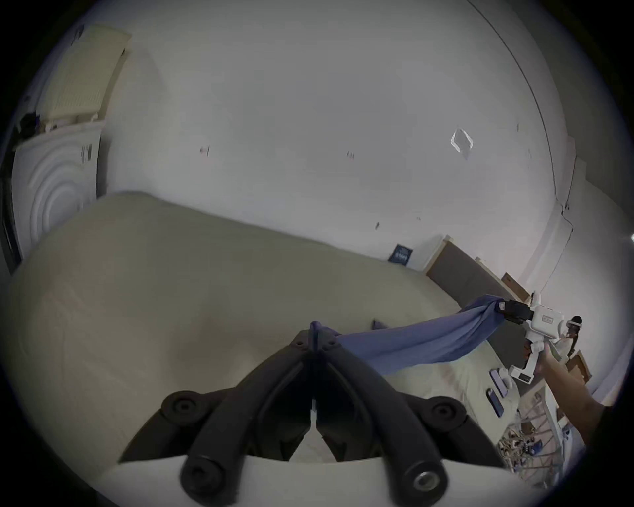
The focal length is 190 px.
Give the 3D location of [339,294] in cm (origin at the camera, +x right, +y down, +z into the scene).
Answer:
(7.7, 14.1, 63.5)

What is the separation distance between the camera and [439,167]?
0.92 meters

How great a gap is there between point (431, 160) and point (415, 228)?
45.3 centimetres

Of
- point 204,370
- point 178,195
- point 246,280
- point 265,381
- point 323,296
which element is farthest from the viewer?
point 178,195

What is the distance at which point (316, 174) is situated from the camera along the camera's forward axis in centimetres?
82.2

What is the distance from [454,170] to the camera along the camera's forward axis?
948 mm

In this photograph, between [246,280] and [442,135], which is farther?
[442,135]

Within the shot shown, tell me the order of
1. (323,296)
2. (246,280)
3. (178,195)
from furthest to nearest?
(178,195) > (323,296) > (246,280)

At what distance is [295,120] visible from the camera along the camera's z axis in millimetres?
677

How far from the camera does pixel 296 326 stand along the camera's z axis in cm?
44.0

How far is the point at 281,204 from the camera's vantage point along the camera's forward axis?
2.812ft

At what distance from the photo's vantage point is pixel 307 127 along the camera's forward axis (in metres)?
0.70

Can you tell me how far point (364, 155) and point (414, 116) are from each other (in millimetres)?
396

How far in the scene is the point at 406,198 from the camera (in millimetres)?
992

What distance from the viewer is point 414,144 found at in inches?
32.60

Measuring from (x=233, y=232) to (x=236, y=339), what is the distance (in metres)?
0.48

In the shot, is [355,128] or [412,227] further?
[412,227]

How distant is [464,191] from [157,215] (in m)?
1.79

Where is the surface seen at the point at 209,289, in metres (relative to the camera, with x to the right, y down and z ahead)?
(-0.268, 0.089, 0.412)

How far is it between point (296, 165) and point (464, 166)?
3.751 feet

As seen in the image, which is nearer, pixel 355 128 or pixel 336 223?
pixel 355 128

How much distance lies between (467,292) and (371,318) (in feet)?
2.65

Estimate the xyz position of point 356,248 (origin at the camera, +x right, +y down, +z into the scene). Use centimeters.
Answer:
(22.6, -3.5, 108.4)
